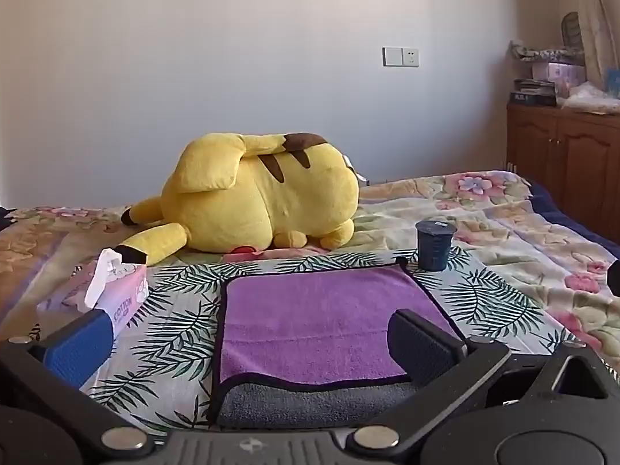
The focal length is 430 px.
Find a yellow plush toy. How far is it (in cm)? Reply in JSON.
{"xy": [235, 190], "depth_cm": 75.7}
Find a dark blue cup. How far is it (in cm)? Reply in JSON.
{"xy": [436, 234], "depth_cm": 59.9}
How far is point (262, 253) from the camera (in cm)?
76.1
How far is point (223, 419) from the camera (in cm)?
32.6
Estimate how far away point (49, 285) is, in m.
0.636
